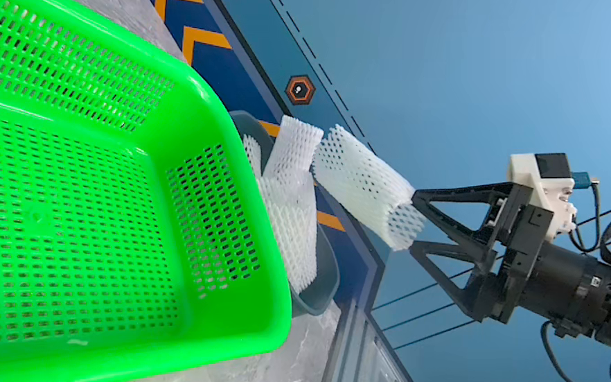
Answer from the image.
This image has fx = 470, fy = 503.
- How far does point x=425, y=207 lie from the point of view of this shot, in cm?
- About 45.6cm
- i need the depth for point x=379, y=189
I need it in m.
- About 0.482m
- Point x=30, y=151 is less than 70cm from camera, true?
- Yes
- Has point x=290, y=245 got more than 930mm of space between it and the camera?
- No
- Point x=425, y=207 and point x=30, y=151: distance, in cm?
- About 35.1cm
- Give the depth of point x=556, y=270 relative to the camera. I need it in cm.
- About 42.8cm
